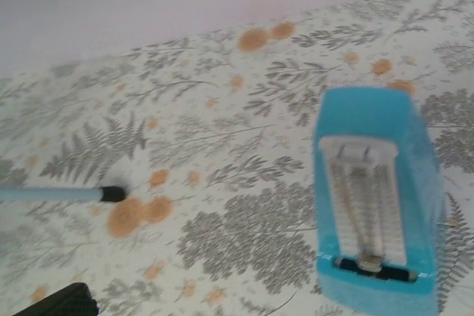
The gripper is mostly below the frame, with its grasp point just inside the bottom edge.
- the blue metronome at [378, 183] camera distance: 175 mm.
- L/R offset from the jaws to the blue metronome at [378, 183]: Right: 39 mm.
